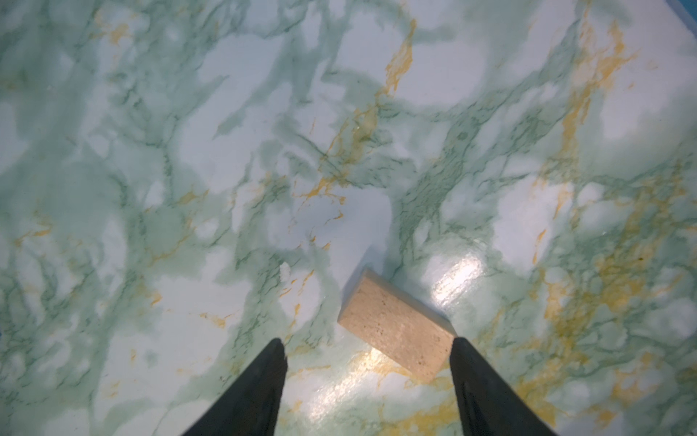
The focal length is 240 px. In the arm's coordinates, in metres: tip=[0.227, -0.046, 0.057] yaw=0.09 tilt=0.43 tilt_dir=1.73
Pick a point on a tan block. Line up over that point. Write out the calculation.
Tan block: at (383, 315)
Going straight down, the gripper lands at: (365, 314)
Gap right in the image ≈ 0.010 m
Gap up in the image ≈ -0.001 m
Image right, in the arm's axes = (cos(yaw), sin(yaw)) = (cos(0.09), sin(0.09)) = (0.996, 0.090)
Image up, in the arm's axes = (-sin(yaw), cos(yaw)) = (-0.090, 0.996)
Move = gap right × image right + gap up × image up = 0.010 × (0.996, 0.090) + (-0.001) × (-0.090, 0.996) = (0.010, 0.000) m
Target = tip + move = (0.227, -0.046) + (0.010, 0.000) = (0.237, -0.046) m
Length of the move = √(0.010² + 0.000²) = 0.010 m
Lined up to begin with (within 0.02 m)? 0.010 < 0.02, so yes
